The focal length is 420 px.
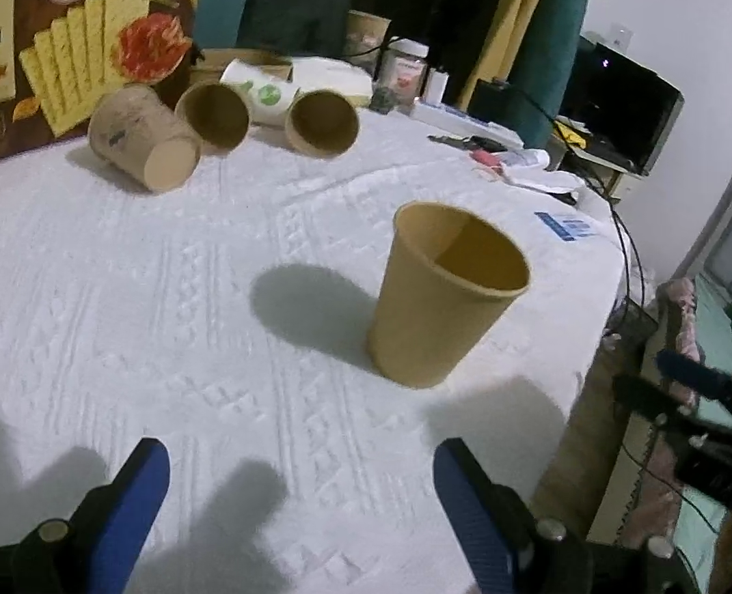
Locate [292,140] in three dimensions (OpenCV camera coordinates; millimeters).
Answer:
(-71, -164, 411)

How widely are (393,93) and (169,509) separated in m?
0.643

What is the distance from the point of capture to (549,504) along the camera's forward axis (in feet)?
3.426

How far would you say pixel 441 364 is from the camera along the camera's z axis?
21.1cm

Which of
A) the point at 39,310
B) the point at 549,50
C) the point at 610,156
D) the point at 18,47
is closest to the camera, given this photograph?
the point at 39,310

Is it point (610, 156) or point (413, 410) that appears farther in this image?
point (610, 156)

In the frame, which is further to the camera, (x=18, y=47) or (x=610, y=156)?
(x=610, y=156)

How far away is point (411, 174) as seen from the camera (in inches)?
17.76

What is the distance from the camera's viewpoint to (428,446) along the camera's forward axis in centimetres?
20.1

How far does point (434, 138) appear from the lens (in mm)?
582

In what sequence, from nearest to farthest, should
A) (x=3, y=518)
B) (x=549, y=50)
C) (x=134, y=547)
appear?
1. (x=134, y=547)
2. (x=3, y=518)
3. (x=549, y=50)

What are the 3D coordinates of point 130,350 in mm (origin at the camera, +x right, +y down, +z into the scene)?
(-118, 26, 187)

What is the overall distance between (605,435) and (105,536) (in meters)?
1.632

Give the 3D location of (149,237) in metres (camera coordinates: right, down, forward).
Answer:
(-0.145, -0.043, 0.256)

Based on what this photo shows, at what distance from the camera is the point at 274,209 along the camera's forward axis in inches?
12.64

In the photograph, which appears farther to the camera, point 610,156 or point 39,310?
point 610,156

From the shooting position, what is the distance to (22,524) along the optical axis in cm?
10.5

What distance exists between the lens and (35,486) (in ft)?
0.391

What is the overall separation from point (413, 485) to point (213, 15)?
1.993 ft

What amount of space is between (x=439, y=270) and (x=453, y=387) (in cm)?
9.4

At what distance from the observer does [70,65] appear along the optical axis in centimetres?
28.8

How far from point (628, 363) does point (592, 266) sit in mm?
1636

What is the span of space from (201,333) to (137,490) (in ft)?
0.452
